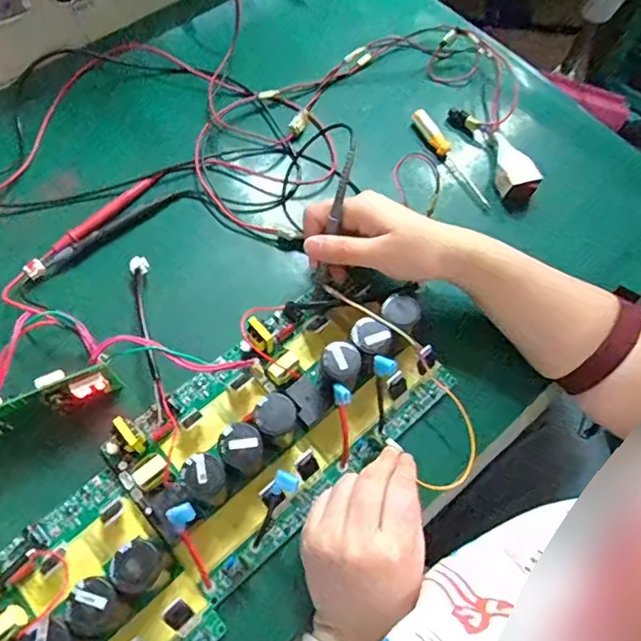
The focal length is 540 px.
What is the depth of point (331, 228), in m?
0.413
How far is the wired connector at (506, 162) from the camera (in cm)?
52.5
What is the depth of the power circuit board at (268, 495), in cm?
39.4
